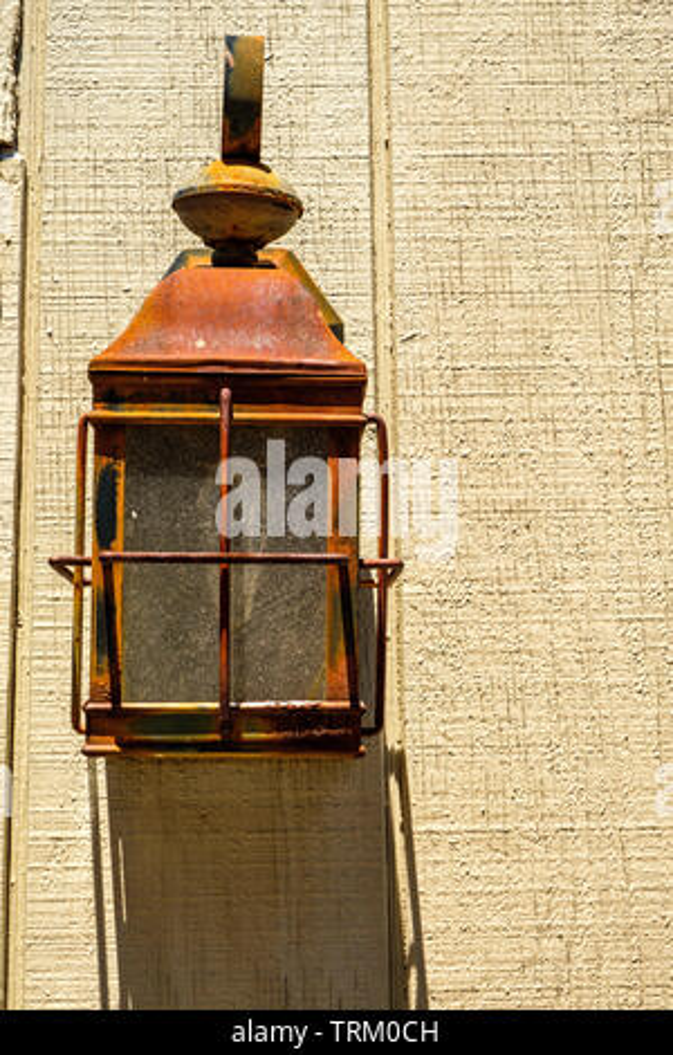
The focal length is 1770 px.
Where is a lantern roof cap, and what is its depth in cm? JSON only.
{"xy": [229, 326], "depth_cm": 97.9}
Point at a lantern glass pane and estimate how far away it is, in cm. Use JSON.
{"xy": [196, 589], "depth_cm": 96.7}
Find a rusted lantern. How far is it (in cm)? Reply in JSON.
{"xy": [227, 494], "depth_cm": 95.8}
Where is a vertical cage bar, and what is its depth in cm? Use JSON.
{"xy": [223, 569], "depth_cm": 94.2}
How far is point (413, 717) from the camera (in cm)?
112.0
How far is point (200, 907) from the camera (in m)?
1.093
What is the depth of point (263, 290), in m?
0.991
